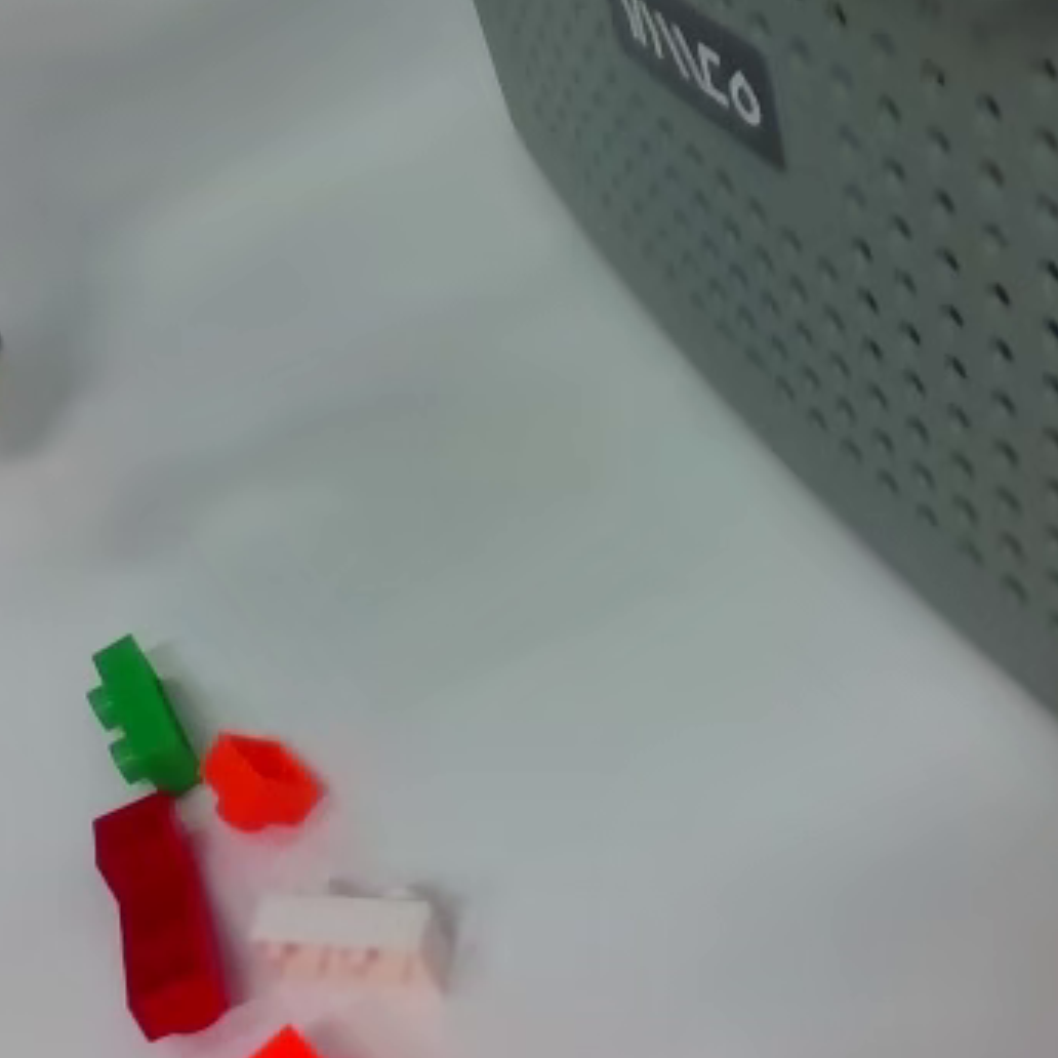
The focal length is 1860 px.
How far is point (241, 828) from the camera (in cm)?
34.6
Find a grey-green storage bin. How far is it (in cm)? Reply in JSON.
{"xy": [976, 186], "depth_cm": 23.5}
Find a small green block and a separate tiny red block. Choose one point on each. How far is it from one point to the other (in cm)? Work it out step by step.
Small green block: at (127, 699), depth ≈ 36.1 cm
Separate tiny red block: at (259, 782), depth ≈ 33.6 cm
Difference in the image plane ≈ 3.0 cm
Depth difference = 36.1 - 33.6 = 2.5 cm
Total distance = √(difference in the image plane² + depth difference²) = √(3.0² + 2.5²) = 3.9 cm
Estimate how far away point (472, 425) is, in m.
0.40
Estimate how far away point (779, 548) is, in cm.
35.3
